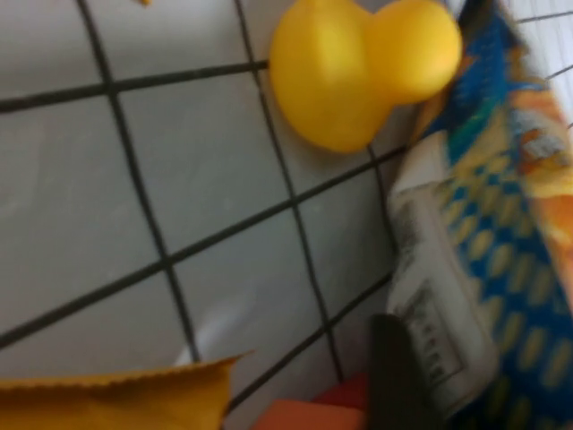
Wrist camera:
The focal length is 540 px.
distance from camera to the point at x=389, y=107 (cm) = 15.9
the point at x=132, y=201 camera range (cm) = 12.0
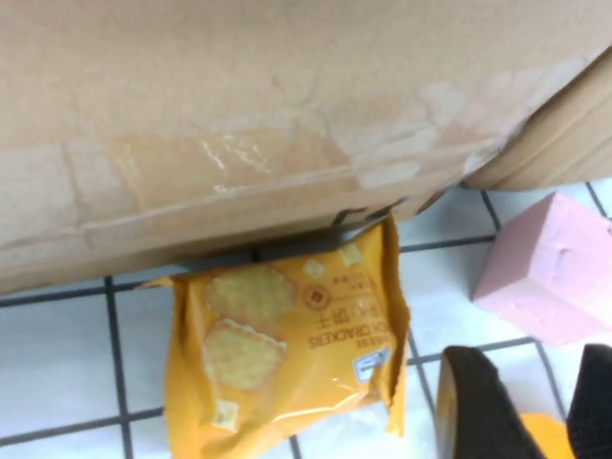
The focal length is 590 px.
distance from camera to the point at x=339, y=424 (cm) = 19.1
the point at x=510, y=246 camera range (cm) = 21.2
